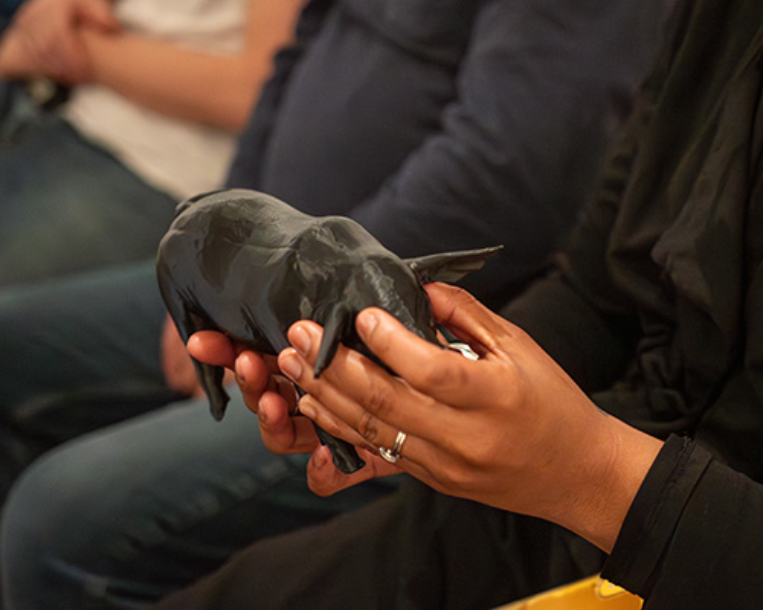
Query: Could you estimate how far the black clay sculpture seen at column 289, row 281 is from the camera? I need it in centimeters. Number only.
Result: 56
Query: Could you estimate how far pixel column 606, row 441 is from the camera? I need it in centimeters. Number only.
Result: 59
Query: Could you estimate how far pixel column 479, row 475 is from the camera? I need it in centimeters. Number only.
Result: 56
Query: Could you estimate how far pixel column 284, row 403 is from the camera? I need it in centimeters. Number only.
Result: 62
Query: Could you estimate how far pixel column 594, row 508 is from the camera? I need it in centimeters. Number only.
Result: 60
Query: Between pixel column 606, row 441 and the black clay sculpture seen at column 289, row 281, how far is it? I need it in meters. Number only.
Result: 0.18
